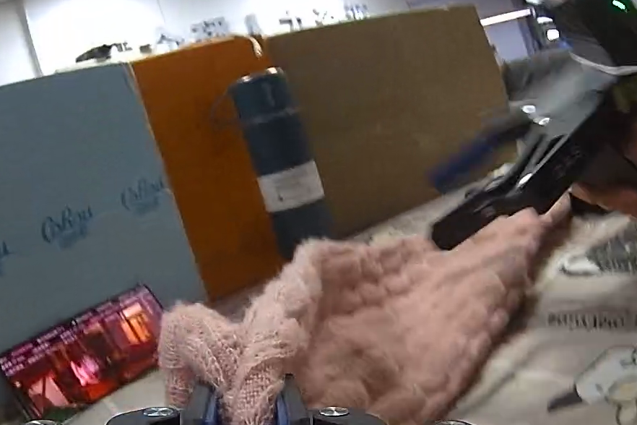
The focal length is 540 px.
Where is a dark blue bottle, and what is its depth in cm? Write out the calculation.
Location: (279, 157)
Opposite edges: (254, 170), (311, 152)
Apparent span = sqrt((311 - 254)**2 + (170 - 152)**2) = 60 px
Physical span ~ 6.4 cm
Depth = focal length * physical span / apparent span = 540 * 6.4 / 60 = 57.6 cm
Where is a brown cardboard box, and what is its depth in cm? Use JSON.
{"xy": [388, 114], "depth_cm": 71.4}
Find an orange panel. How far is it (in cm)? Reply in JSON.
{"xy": [200, 165], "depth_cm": 57.0}
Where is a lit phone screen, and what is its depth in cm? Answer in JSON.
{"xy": [84, 356], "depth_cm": 42.0}
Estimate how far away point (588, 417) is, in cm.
18.0
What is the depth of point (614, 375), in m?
0.197
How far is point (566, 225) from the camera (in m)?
0.386
